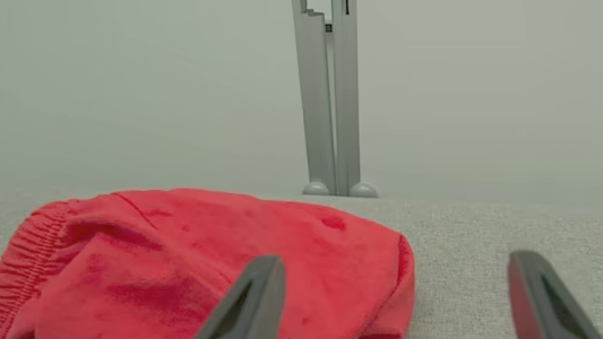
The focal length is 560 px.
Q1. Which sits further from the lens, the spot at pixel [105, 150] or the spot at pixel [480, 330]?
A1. the spot at pixel [105, 150]

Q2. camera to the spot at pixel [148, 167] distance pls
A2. 0.869m

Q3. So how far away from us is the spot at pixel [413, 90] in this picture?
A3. 0.719m

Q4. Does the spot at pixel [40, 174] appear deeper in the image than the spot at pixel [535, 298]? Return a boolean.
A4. true

